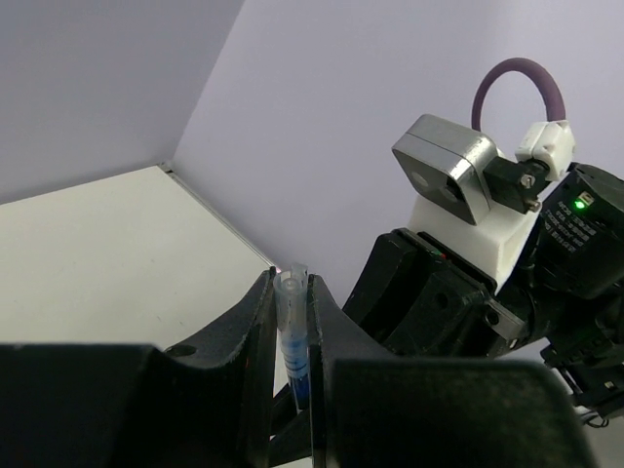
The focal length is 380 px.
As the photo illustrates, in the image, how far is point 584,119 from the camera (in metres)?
0.601

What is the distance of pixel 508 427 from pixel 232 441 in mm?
53

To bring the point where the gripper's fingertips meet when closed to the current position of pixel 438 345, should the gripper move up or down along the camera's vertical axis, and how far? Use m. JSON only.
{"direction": "down", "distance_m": 0.030}

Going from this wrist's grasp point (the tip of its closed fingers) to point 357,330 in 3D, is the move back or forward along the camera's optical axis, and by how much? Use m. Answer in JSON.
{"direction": "back", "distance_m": 0.058}

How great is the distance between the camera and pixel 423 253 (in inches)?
7.37

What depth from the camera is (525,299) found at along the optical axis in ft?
0.717

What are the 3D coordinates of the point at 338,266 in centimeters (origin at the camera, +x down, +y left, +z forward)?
(6.7, -6.3, 85.4)

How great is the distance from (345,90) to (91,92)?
0.432m

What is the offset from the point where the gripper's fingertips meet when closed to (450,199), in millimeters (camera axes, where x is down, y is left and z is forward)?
(-34, -69, 22)

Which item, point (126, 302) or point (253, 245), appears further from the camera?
point (253, 245)

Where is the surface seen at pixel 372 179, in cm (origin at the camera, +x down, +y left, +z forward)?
(-11.2, -12.4, 75.8)

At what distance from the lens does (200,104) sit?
848 millimetres

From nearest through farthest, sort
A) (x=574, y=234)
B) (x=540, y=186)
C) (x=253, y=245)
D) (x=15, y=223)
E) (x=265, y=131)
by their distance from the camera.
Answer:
(x=540, y=186), (x=574, y=234), (x=15, y=223), (x=265, y=131), (x=253, y=245)

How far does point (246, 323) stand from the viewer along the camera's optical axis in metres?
0.093

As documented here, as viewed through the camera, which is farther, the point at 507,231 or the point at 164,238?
the point at 164,238

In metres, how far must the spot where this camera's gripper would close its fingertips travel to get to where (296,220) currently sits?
0.708

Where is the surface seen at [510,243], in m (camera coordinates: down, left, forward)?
(0.003, -0.088, 0.167)

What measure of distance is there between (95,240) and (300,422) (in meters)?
0.592

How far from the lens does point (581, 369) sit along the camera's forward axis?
1.487 feet

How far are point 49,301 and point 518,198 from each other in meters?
0.593

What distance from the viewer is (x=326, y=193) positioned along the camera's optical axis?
0.807 m

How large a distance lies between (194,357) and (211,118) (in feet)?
2.805

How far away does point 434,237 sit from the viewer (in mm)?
198

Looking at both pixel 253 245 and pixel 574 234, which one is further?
pixel 253 245

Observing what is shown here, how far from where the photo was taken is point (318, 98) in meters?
0.746

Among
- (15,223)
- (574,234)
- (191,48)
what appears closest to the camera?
(574,234)

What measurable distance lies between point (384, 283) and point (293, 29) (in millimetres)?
675
